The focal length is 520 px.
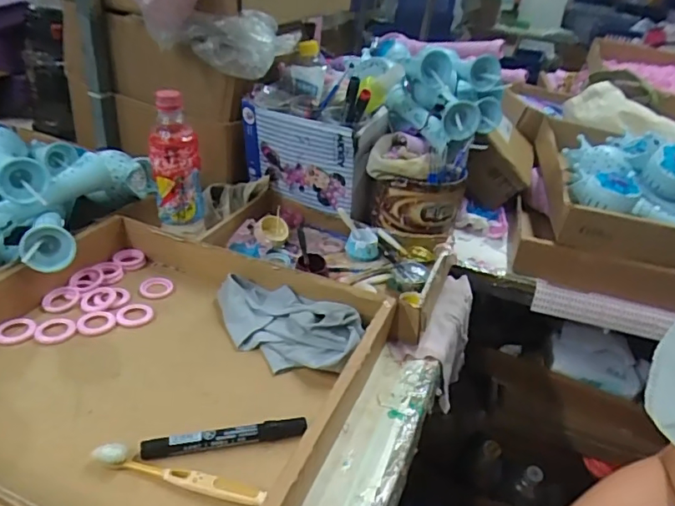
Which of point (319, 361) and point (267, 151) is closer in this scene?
point (319, 361)

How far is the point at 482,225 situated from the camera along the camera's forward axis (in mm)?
829

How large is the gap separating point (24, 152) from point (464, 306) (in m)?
0.600

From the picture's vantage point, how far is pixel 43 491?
384 mm

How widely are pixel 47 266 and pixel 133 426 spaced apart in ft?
0.707

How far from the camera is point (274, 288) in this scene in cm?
61.2

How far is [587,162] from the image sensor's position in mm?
809

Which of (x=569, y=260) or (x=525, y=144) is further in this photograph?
(x=525, y=144)

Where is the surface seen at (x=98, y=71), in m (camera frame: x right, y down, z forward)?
(-0.352, -0.268, 0.761)

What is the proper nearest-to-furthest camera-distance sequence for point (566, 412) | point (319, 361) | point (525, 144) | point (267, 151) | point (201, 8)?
point (319, 361) < point (201, 8) < point (267, 151) < point (566, 412) < point (525, 144)

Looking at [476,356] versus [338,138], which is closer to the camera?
[338,138]

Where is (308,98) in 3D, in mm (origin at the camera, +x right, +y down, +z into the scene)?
(-41, -218, 726)

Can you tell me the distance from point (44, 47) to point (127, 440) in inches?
29.97

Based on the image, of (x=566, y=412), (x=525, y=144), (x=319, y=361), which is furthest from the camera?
(x=525, y=144)

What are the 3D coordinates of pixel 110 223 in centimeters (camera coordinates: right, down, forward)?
(-28.3, -3.7, 64.3)

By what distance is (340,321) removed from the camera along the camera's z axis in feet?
1.724

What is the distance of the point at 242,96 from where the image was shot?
2.358 ft

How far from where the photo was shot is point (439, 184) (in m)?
0.699

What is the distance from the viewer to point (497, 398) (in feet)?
2.943

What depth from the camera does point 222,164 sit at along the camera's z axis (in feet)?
2.649

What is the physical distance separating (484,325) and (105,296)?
0.643m

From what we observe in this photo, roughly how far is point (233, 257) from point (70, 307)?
0.184 m

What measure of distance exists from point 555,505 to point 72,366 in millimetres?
839
